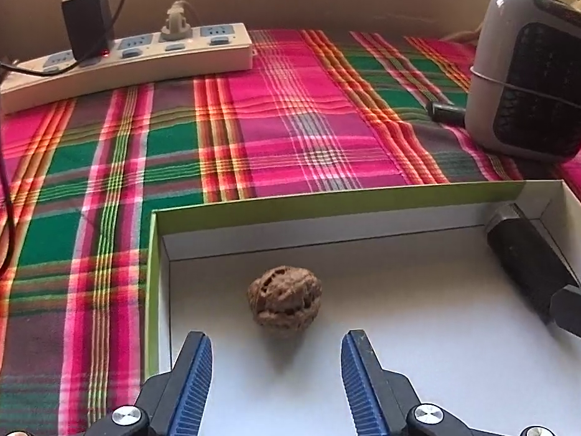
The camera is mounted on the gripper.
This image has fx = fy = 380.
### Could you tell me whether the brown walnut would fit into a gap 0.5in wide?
No.

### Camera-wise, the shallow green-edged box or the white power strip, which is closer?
The shallow green-edged box, it seems.

